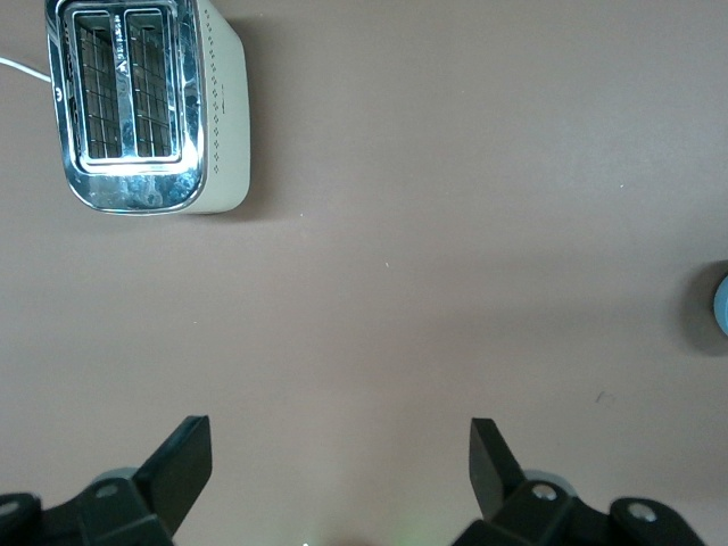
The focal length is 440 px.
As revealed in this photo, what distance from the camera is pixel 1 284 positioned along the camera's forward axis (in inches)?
25.81

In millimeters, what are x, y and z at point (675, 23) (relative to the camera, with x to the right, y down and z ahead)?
(402, -333, 572)

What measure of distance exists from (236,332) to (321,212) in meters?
0.219

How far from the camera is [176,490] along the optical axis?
12.6 cm

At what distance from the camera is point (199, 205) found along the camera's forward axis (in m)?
0.483

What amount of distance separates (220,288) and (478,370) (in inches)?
15.62

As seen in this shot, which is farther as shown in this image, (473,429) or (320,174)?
(320,174)

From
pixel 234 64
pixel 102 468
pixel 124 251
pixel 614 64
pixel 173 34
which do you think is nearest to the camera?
pixel 173 34

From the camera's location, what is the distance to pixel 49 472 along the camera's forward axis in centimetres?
69.6

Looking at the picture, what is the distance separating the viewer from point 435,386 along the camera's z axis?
25.67 inches

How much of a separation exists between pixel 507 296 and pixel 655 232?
22.1cm

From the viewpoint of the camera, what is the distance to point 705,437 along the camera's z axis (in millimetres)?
648

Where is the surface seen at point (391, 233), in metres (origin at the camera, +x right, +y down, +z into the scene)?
(0.034, -0.062, 0.623)

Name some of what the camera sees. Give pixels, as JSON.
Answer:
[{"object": "blue bowl", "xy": [722, 311]}]

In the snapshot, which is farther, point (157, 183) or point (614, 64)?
point (614, 64)

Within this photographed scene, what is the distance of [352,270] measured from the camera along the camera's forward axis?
633 mm

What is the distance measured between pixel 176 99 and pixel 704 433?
2.722 feet

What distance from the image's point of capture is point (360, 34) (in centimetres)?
58.8
